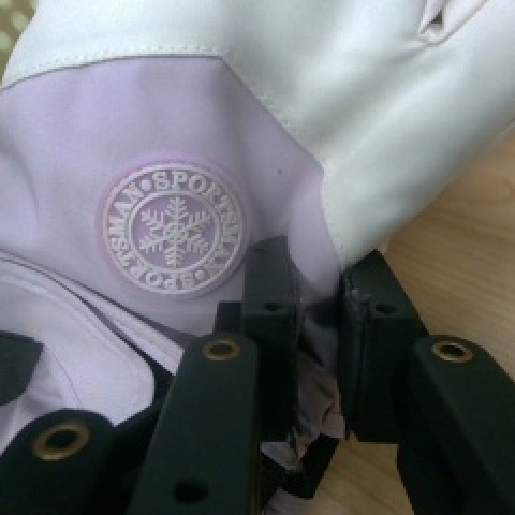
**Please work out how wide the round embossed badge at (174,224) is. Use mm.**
25

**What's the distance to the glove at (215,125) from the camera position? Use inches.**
3.1

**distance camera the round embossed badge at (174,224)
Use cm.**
8.4

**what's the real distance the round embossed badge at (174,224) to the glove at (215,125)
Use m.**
0.019

